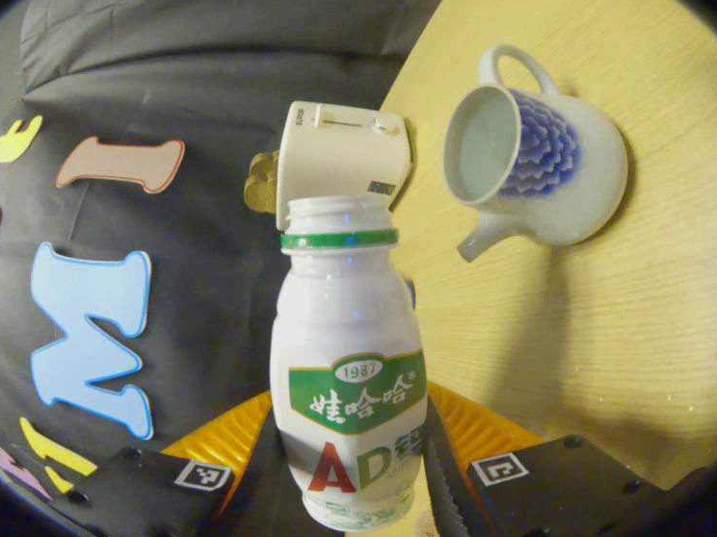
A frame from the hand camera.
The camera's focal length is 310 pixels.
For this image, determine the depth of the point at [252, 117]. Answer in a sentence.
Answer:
In camera coordinates, the point at [252, 117] has a depth of 61.0 cm.
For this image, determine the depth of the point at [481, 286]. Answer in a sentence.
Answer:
In camera coordinates, the point at [481, 286] has a depth of 26.1 cm.
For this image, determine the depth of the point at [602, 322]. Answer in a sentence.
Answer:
In camera coordinates, the point at [602, 322] has a depth of 13.3 cm.
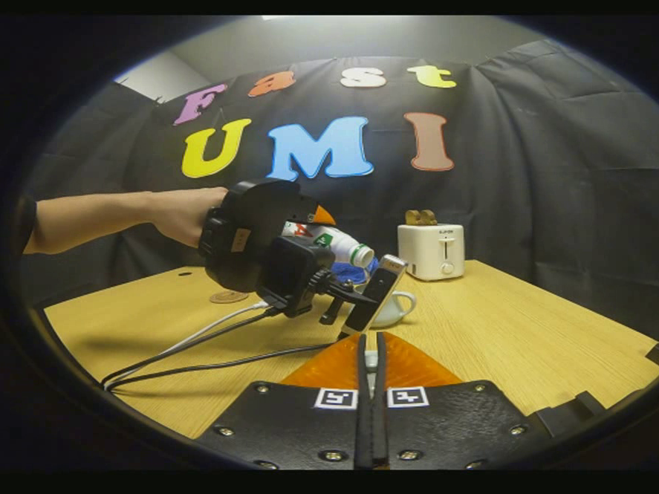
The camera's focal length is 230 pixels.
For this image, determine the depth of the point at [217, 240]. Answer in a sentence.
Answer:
In camera coordinates, the point at [217, 240] has a depth of 17.0 cm.
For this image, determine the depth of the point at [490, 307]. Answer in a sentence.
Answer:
In camera coordinates, the point at [490, 307] has a depth of 30.6 cm.
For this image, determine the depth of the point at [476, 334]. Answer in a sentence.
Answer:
In camera coordinates, the point at [476, 334] has a depth of 23.5 cm.
